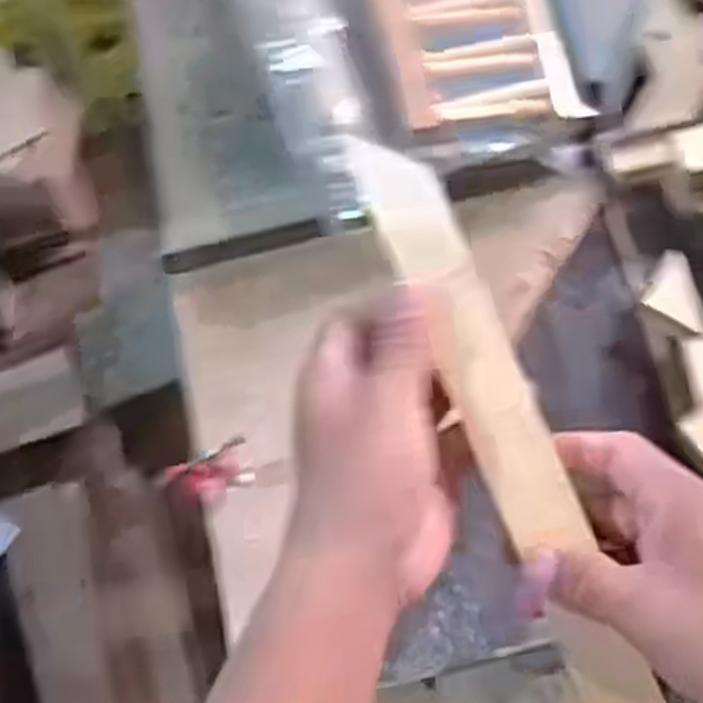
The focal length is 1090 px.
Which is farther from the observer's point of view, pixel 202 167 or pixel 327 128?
pixel 202 167

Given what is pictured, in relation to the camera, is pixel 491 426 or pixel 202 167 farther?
pixel 202 167

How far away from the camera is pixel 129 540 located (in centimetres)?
135.3

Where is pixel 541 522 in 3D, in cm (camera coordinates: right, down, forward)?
(8.2, 7.4, 46.5)

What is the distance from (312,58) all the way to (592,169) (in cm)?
20.3

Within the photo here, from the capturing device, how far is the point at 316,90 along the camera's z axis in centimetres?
70.3

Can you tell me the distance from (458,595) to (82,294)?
106.1 cm

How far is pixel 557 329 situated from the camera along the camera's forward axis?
710 mm

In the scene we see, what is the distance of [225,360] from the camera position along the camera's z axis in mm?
722

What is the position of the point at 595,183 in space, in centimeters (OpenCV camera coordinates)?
(16.6, -11.5, 72.8)

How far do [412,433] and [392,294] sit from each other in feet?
0.201

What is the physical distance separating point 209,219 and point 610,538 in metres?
0.412

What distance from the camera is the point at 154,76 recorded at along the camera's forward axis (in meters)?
0.812

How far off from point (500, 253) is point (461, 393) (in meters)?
0.265

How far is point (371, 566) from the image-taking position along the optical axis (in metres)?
0.435

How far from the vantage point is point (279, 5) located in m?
0.733

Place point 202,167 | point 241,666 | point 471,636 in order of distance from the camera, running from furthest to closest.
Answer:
point 202,167, point 471,636, point 241,666

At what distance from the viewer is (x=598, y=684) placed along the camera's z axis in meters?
0.460

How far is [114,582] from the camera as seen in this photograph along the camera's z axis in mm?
1317

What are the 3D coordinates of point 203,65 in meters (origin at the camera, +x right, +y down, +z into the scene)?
(-0.104, -0.202, 0.777)

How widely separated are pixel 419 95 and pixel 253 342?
0.191 m

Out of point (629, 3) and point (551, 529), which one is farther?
point (629, 3)

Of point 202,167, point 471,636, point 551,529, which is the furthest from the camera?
point 202,167
